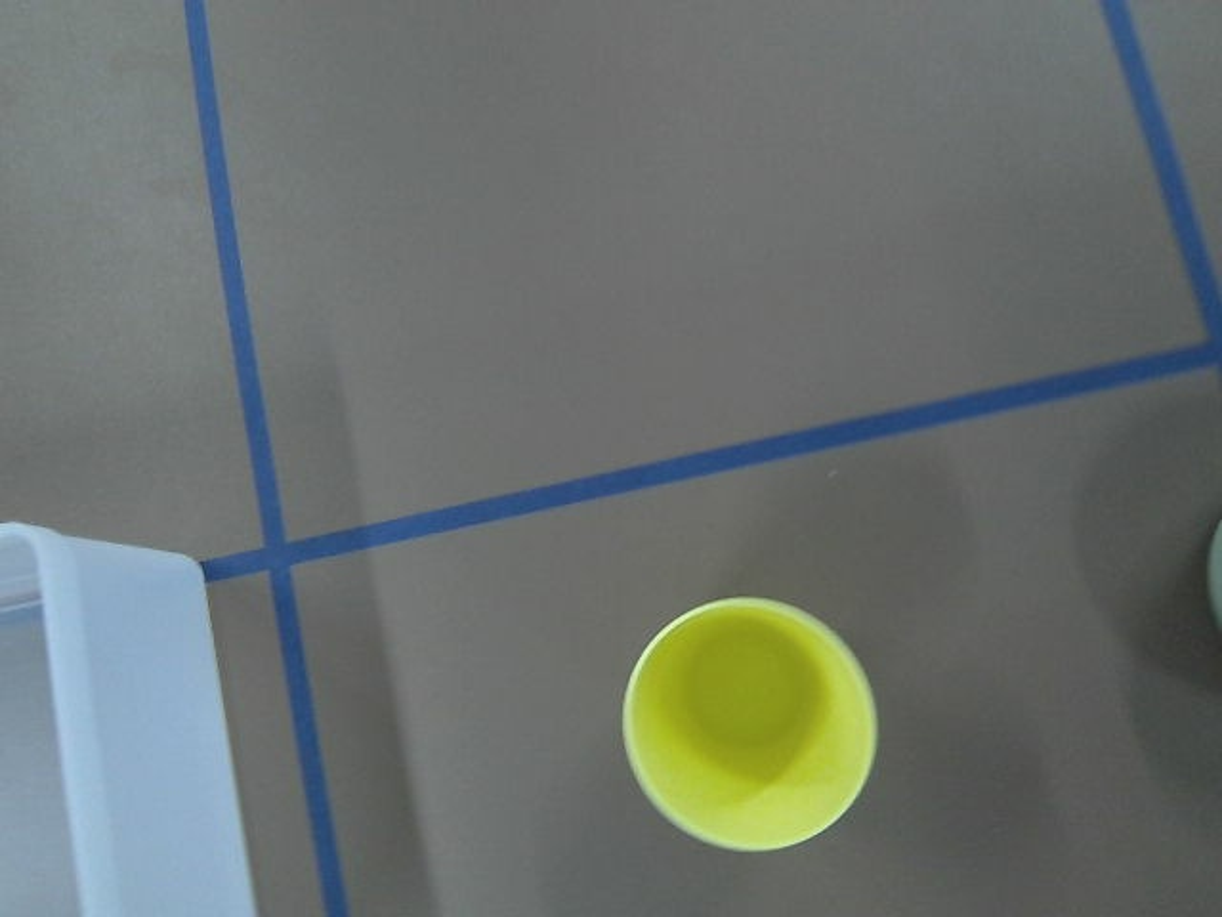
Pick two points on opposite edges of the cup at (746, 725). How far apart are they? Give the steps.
Real span ≈ 8.4 cm
Edge pixels: (623, 725), (877, 725)
Apparent span = 877 - 623 = 254 px
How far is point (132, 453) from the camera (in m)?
0.392
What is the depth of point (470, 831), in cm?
36.0
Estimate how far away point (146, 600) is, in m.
0.338
